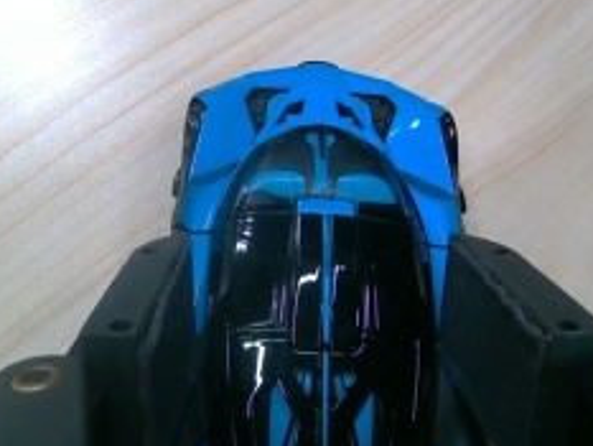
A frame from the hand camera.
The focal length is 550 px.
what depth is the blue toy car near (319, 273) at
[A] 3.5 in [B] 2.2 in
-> A
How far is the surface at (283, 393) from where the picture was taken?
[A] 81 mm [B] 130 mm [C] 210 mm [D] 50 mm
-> A
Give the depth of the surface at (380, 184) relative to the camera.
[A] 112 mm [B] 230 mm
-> A
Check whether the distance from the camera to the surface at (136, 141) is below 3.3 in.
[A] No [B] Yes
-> A
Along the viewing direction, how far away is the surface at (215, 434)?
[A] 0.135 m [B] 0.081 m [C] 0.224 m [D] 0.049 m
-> B
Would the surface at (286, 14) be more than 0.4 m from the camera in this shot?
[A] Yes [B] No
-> B
